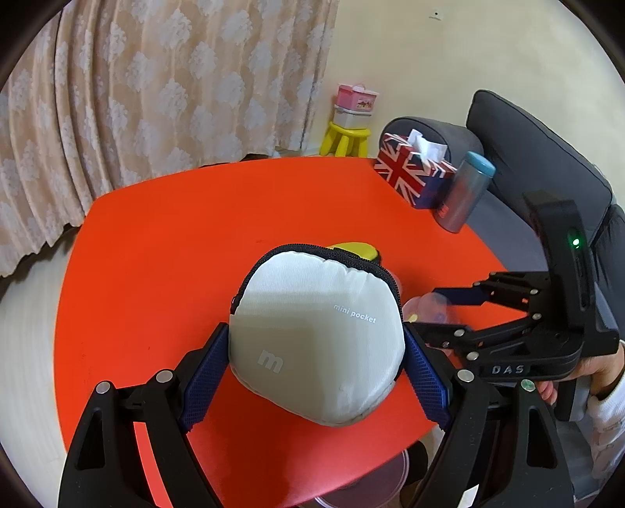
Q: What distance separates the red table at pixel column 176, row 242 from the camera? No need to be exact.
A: 0.28 m
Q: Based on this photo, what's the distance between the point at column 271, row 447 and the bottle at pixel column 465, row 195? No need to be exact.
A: 0.47 m
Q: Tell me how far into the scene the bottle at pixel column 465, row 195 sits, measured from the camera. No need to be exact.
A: 0.36 m
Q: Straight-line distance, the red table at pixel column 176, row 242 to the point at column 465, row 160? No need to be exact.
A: 0.48 m
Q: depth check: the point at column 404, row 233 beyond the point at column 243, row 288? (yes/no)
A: Yes
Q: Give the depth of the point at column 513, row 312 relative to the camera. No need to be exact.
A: 0.31 m
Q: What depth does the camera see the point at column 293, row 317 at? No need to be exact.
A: 0.10 m
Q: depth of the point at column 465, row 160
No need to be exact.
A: 0.34 m
